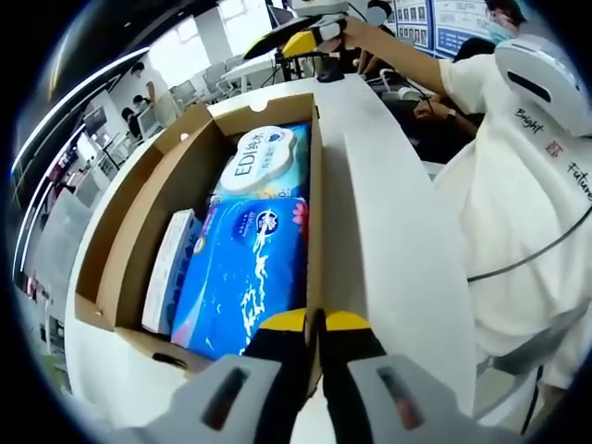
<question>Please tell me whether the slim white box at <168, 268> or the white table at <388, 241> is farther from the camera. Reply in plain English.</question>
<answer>The white table, I'd say.</answer>
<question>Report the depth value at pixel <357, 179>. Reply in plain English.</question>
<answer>23.7 centimeters.</answer>
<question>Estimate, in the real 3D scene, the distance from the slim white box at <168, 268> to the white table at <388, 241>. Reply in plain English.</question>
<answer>20.4 centimeters or so.</answer>
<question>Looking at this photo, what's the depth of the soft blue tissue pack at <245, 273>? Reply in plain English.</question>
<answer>I'd estimate 12.3 centimeters.</answer>
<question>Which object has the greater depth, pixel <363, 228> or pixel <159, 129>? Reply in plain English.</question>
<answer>Pixel <159, 129> is the more distant one.</answer>
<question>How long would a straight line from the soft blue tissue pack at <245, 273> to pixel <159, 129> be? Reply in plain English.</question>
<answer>Estimated: 330.2 centimeters.</answer>
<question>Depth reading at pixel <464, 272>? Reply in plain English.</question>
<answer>About 14.7 centimeters from the camera.</answer>
